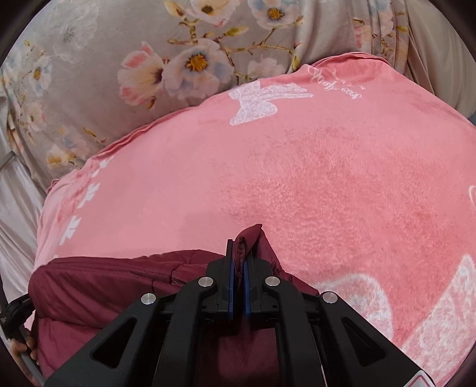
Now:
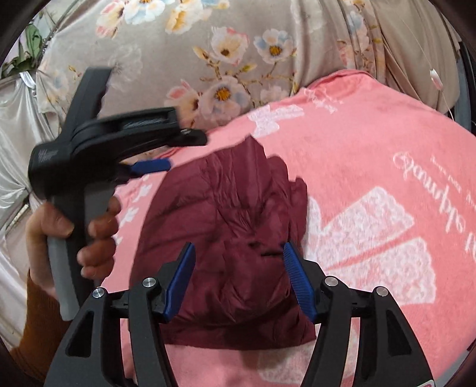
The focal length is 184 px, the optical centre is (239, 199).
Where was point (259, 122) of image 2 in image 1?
[244, 101]
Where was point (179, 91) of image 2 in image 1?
[139, 58]
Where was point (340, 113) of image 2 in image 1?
[365, 100]
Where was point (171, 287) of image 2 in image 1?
on the gripper
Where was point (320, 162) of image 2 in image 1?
[373, 187]
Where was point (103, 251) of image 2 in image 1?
moved
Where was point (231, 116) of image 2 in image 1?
[205, 93]
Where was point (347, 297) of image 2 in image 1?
on the gripper
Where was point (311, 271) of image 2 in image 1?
on the gripper
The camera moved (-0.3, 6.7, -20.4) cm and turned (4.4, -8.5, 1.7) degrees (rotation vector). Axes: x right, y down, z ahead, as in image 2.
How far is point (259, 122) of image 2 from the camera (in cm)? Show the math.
Same point in image 1: (244, 101)
Lens distortion: too large to triangulate
Estimated depth ≈ 65.8 cm
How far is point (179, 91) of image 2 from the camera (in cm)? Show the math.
Same point in image 1: (139, 58)
Lens distortion: too large to triangulate
Estimated depth ≈ 63.0 cm
